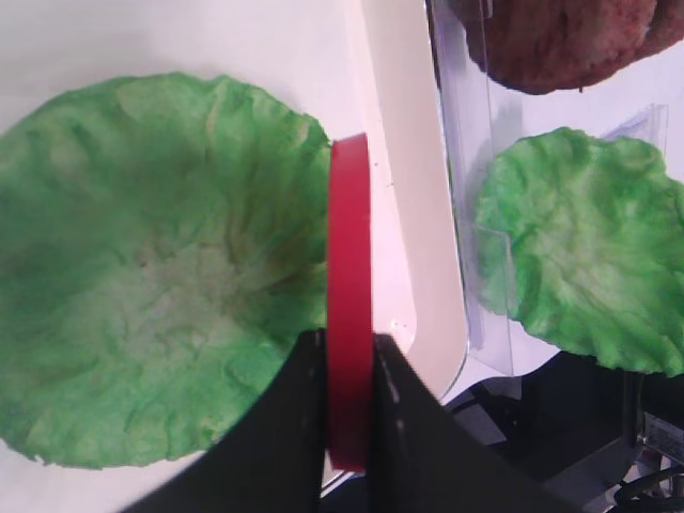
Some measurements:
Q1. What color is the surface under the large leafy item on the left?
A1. White or off-white

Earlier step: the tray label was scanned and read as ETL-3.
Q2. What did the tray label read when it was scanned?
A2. The tray label read ETL-3.

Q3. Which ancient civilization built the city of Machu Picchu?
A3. Machu Picchu was built by the Inca civilization.

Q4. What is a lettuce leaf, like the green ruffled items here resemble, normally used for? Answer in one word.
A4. Eating

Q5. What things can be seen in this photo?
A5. Green leaf-like pieces, a red strip-like object, a brown lumpy item, clear plastic, black equipment

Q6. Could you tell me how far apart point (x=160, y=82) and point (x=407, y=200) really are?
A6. 11.3 cm

